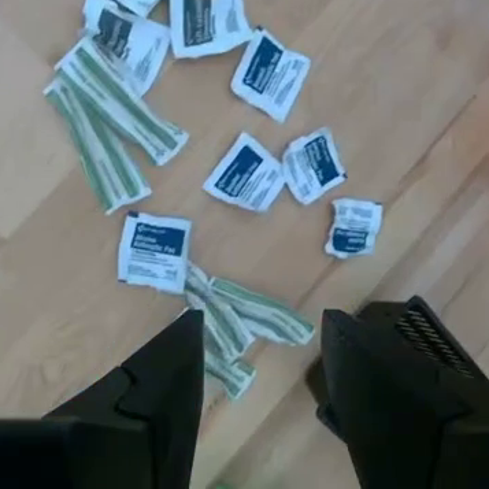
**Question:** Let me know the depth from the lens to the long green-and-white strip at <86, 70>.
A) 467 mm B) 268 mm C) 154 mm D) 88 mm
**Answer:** B

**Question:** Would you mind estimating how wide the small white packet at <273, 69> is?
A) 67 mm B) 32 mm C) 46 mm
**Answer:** C

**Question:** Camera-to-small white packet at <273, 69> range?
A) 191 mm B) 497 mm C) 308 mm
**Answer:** C

